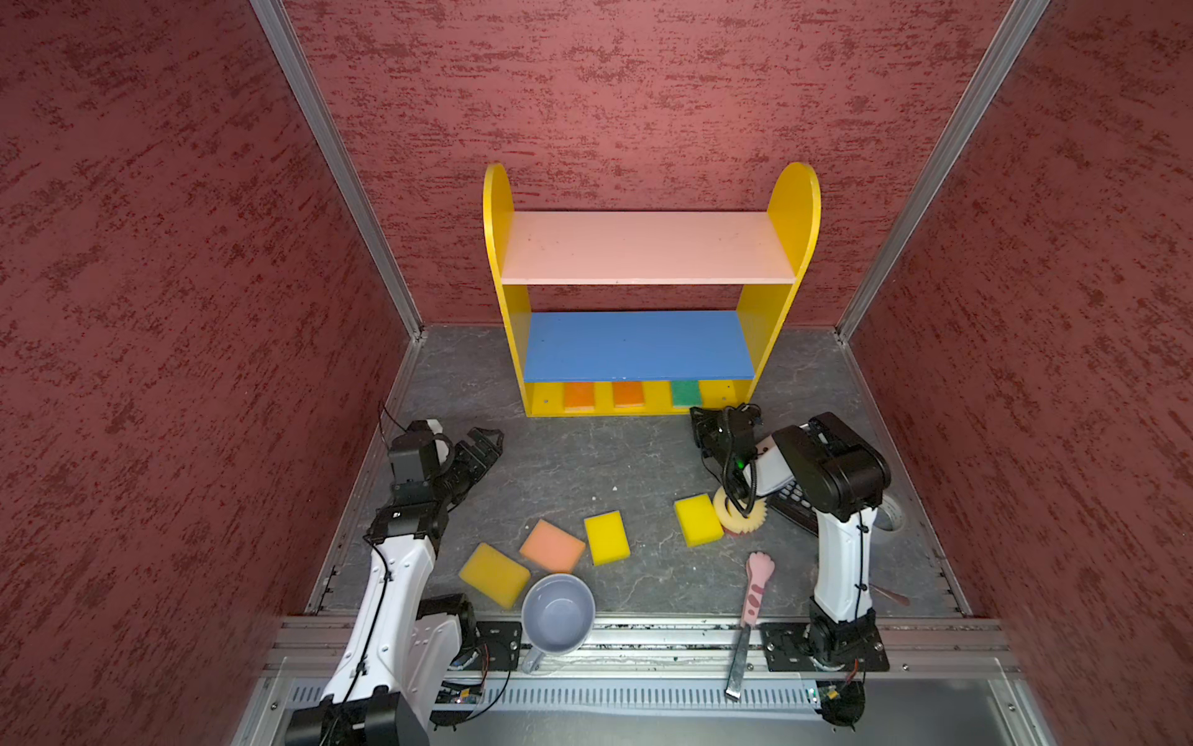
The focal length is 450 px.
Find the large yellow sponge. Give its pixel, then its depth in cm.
(489, 570), 82.3 cm
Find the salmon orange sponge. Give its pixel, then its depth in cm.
(549, 547), 84.2 cm
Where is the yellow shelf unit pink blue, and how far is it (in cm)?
(571, 365), 91.9 cm
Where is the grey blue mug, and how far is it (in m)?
(558, 613), 0.783 m
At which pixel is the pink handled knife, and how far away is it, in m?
(759, 566), 0.820 m
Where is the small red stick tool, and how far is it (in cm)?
(903, 598), 81.1 cm
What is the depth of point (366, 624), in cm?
45.9
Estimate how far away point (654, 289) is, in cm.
116.6
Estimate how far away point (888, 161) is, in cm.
92.2
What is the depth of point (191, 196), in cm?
60.1
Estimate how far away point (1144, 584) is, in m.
0.568
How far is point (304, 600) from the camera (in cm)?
83.0
